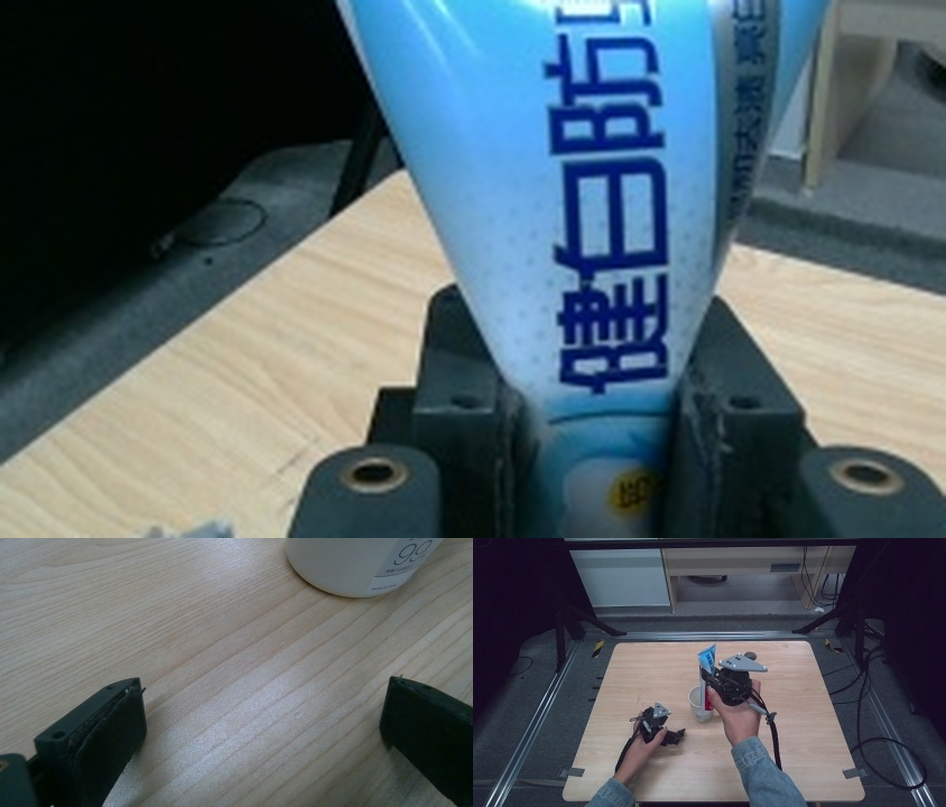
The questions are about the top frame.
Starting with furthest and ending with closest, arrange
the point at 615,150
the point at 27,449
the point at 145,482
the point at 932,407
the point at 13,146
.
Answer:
the point at 13,146, the point at 27,449, the point at 145,482, the point at 932,407, the point at 615,150

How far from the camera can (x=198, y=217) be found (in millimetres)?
1887

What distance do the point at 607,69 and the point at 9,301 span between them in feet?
5.269

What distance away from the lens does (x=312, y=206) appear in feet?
6.130

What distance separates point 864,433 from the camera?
1.301 feet

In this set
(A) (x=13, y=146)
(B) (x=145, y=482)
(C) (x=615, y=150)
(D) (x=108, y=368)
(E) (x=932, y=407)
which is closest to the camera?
(C) (x=615, y=150)

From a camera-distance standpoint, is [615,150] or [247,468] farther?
[247,468]

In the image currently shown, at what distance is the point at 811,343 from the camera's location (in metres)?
0.451

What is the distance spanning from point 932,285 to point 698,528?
4.961ft

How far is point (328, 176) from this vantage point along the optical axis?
6.428ft

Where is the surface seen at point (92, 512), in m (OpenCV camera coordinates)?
(-0.198, 0.128, 0.430)

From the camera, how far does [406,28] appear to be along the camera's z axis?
0.074 m

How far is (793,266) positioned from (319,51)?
4.498ft

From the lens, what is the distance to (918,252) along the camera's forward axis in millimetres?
1453

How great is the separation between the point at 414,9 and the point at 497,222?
0.020 m

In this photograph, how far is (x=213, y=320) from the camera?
0.548 metres

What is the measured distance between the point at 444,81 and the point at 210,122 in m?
1.620

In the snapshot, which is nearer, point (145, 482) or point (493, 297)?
point (493, 297)

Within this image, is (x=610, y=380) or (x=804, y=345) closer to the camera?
(x=610, y=380)

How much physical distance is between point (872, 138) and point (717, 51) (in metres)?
1.916

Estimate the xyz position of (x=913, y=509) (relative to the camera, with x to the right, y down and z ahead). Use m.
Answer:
(0.035, 0.019, 0.064)

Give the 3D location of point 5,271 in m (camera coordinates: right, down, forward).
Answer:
(-0.798, 0.004, 1.426)

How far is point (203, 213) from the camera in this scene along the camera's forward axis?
189.4 cm
